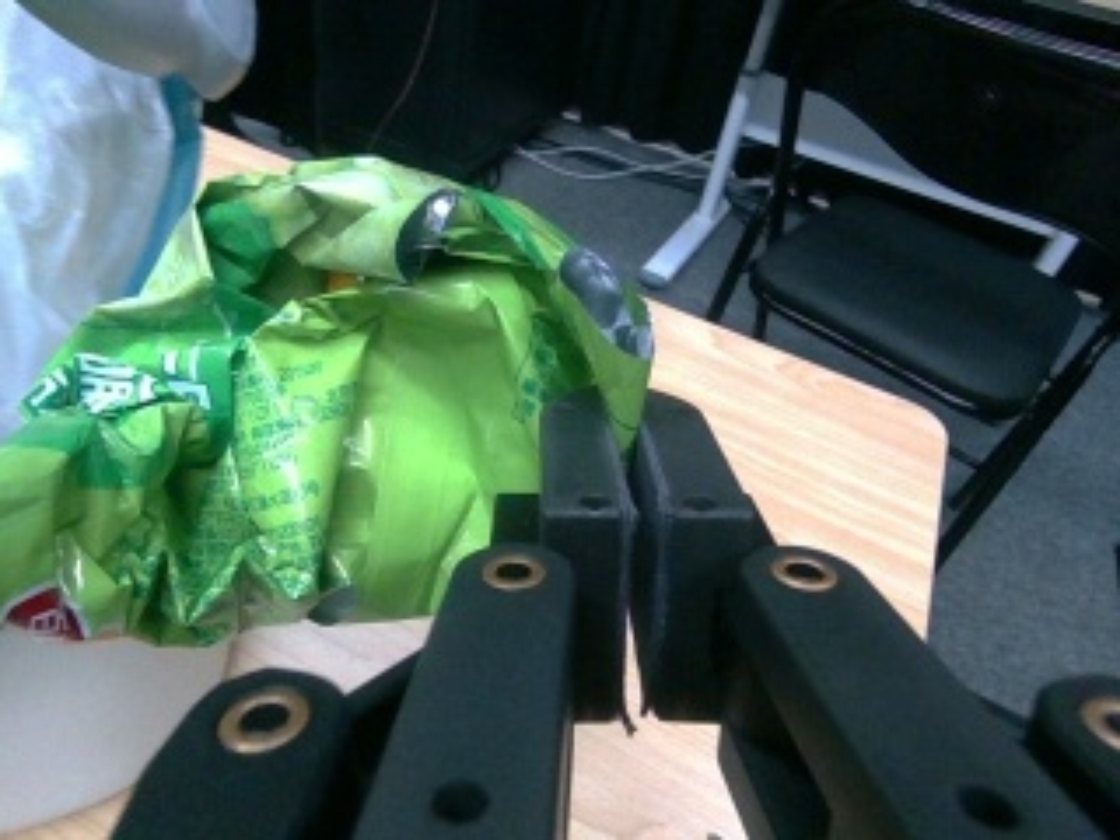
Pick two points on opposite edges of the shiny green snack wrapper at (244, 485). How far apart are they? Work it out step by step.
True size ~ 5.7 cm
Edge pixels: (79, 326), (382, 617)
Size in the image = sqrt((382 - 79)**2 + (617 - 326)**2) = 420 px
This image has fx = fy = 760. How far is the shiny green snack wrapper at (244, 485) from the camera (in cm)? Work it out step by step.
Distance from the camera = focal length * true size / size in the image = 760 * 5.7 / 420 = 10.3 cm
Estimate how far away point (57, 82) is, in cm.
14.0
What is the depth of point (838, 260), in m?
1.02
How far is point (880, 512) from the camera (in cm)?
44.1
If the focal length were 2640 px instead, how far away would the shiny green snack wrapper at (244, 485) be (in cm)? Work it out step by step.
Distance from the camera = focal length * true size / size in the image = 2640 * 5.7 / 420 = 35.8 cm
